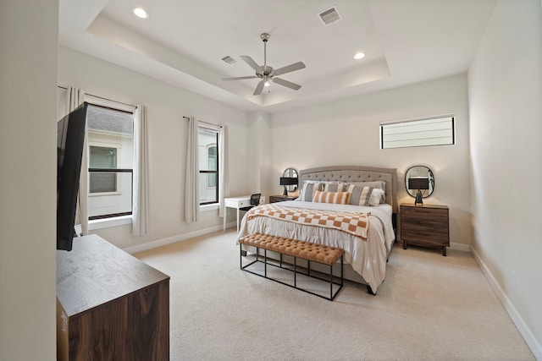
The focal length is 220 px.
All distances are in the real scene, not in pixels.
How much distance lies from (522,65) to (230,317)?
10.2 ft

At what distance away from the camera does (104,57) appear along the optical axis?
315cm

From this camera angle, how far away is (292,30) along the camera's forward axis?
117 inches

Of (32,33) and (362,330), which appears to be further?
(362,330)

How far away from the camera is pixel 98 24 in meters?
2.70

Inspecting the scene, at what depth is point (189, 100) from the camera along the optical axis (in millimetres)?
4324

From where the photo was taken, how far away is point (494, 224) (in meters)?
2.42

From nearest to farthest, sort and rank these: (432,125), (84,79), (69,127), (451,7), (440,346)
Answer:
(69,127)
(440,346)
(451,7)
(84,79)
(432,125)

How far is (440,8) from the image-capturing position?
2.26 m

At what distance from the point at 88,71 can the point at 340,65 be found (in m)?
3.86

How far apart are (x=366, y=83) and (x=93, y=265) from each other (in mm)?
4413

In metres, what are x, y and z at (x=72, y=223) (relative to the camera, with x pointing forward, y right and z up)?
(1.09, -0.97, -0.21)

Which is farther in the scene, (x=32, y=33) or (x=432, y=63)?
(x=432, y=63)

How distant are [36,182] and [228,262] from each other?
2.82m

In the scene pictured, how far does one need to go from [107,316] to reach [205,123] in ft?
13.5

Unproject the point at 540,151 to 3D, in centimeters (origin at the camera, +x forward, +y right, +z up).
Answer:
(150, 181, 19)

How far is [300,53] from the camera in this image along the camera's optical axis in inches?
139

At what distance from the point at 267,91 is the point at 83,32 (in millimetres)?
3270

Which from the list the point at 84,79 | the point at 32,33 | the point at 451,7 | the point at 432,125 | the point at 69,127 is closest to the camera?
the point at 32,33

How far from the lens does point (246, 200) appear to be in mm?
4801

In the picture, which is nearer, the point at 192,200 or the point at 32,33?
the point at 32,33

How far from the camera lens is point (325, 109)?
504 centimetres

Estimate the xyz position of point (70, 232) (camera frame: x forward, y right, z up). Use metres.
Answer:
(1.08, -0.97, -0.25)
